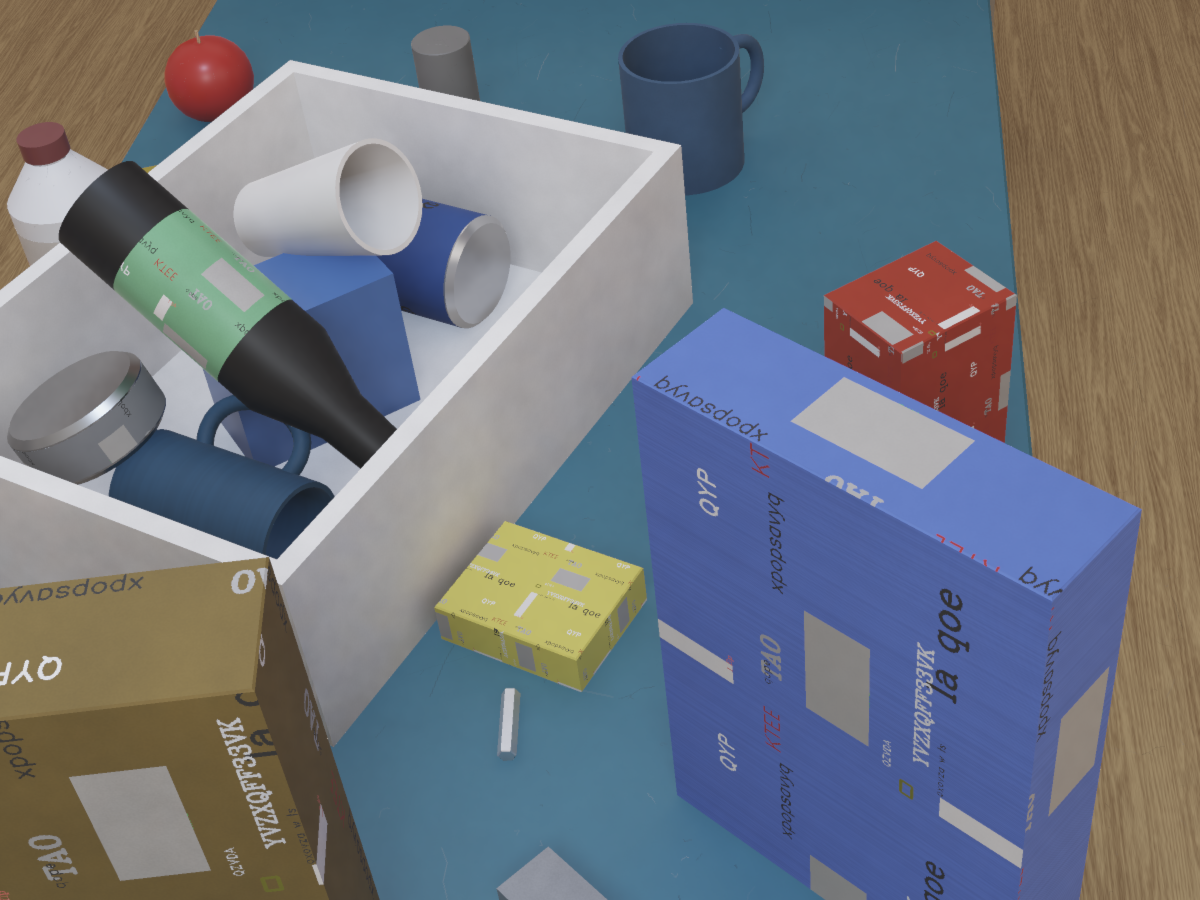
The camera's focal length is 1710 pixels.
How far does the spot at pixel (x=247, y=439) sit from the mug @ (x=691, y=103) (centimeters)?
38.5 centimetres
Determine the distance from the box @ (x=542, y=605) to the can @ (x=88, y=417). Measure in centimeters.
26.7 centimetres
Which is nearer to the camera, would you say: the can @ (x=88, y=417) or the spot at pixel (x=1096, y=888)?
The can @ (x=88, y=417)
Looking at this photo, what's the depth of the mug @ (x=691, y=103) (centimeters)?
116.1 centimetres
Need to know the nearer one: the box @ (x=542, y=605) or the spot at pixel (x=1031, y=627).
The spot at pixel (x=1031, y=627)
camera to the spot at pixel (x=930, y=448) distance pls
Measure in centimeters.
60.6 centimetres
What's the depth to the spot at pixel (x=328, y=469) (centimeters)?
102.5 centimetres
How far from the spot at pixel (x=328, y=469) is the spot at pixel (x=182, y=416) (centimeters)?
11.7 centimetres
